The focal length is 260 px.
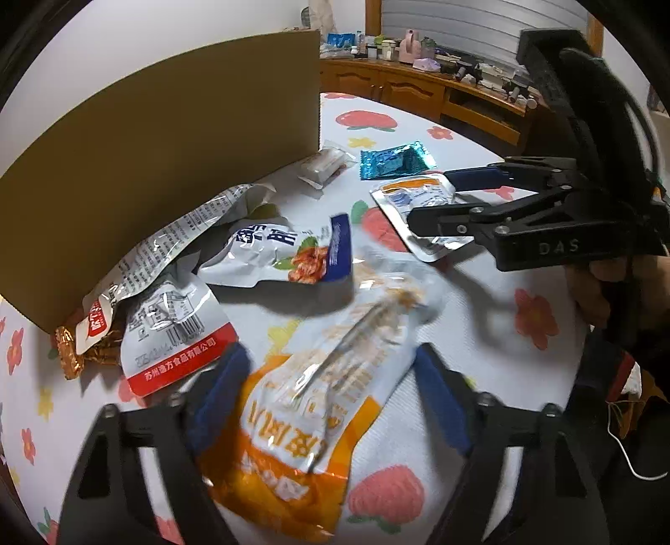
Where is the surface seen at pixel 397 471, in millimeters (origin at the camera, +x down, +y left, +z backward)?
(85, -29, -88)

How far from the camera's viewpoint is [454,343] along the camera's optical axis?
124mm

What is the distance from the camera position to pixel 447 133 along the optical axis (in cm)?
27.4

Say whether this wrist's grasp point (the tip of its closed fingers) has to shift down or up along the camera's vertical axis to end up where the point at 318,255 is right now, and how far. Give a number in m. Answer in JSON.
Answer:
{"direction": "up", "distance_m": 0.047}

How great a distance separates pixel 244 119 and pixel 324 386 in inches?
7.04

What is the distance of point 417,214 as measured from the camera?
0.145 metres

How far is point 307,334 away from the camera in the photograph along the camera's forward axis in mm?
127

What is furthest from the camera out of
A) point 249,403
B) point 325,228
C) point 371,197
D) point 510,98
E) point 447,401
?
point 510,98

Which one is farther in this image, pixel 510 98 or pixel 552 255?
pixel 510 98

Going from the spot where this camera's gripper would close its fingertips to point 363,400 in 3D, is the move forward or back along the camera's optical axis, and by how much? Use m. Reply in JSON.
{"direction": "back", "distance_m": 0.025}

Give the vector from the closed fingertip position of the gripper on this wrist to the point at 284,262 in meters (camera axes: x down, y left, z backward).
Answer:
(-0.043, 0.024, -0.001)

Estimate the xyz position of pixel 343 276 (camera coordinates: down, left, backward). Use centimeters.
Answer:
(-0.1, -0.5, -12.6)

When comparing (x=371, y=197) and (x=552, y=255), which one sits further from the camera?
(x=371, y=197)

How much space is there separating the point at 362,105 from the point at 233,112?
0.265 metres

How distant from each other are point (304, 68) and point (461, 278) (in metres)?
0.193

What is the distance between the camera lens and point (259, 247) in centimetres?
13.4

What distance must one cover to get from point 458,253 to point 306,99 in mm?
171

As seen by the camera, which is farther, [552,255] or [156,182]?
[156,182]

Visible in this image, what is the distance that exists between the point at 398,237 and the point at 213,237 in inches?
4.78

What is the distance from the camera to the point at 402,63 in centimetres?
109.1

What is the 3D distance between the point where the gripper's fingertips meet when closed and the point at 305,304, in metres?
0.026

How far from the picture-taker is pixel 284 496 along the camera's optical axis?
7.7 centimetres

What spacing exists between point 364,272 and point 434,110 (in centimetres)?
127.0

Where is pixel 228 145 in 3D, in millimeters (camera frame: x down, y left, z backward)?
(-97, 77, -159)

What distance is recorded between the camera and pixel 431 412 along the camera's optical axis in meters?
0.103

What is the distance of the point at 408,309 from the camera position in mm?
128

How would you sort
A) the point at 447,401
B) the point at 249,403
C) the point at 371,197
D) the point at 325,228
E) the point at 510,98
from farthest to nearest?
the point at 510,98 → the point at 371,197 → the point at 325,228 → the point at 249,403 → the point at 447,401
